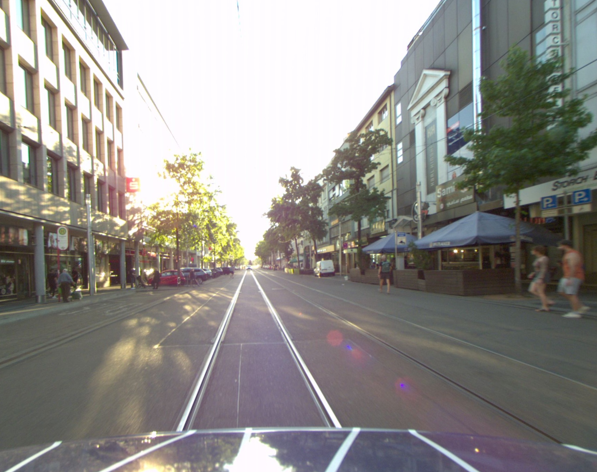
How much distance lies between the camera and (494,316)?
30.6ft

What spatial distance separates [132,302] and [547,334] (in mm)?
15791

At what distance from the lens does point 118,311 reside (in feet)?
38.7

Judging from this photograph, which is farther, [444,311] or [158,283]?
[158,283]

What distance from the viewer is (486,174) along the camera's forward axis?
1150cm

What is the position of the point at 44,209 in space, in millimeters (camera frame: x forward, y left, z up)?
(13532, 12031, 1304)

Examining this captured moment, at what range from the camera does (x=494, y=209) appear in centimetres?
1556

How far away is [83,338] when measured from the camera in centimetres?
740

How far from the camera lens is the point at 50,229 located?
1530cm

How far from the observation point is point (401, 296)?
49.0ft

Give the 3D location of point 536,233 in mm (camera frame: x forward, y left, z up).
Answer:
(14187, -9059, -14)

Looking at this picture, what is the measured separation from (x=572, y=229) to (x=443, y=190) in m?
5.84

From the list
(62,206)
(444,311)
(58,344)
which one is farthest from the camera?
(62,206)

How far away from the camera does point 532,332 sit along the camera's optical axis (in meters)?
7.50

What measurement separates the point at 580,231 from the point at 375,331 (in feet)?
38.8

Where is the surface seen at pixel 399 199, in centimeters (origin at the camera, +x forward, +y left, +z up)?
(2983, -833, 300)

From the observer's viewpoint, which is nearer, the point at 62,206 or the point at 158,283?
the point at 62,206

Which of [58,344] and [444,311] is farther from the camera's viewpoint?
[444,311]

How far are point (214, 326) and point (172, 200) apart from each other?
20.3 m

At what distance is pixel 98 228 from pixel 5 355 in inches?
592

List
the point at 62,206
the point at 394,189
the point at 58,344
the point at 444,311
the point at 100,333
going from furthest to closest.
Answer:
the point at 394,189
the point at 62,206
the point at 444,311
the point at 100,333
the point at 58,344

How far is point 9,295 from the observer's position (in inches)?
579

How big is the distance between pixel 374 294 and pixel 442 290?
3064 mm
